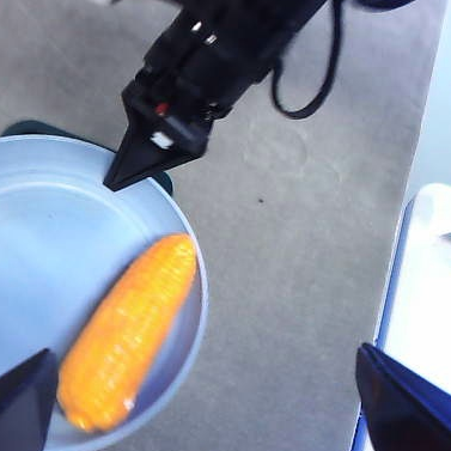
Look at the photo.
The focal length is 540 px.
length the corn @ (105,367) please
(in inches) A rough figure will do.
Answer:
6 in
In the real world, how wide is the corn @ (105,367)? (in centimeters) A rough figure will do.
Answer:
5 cm
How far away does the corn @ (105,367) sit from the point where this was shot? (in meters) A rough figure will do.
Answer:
0.33 m
